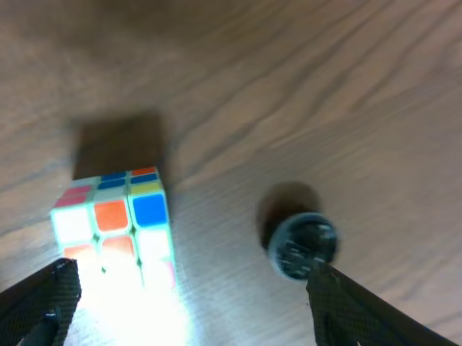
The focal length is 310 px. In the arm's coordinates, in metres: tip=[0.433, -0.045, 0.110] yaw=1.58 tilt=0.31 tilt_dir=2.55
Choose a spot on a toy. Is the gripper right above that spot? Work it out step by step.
Toy: at (109, 214)
Where the gripper would land: (167, 217)
Error right in the picture ≈ -0.029 m
Error up in the picture ≈ 0.003 m
Picture right, in the arm's axes = (cos(yaw), sin(yaw)) = (cos(1.58), sin(1.58)) = (-0.009, 1.000)
Picture up, in the arm's axes = (-sin(yaw), cos(yaw)) = (-1.000, -0.009)
Move = error right × picture right + error up × picture up = -0.029 × (-0.009, 1.000) + 0.003 × (-1.000, -0.009) = (-0.003, -0.029) m
New position = tip + move = (0.433, -0.045) + (-0.003, -0.029) = (0.430, -0.074) m
Length of the move = √((-0.003)² + (-0.029)²) = 0.029 m
Lined up (within 0.02 m)? 0.029 ≥ 0.02, so no
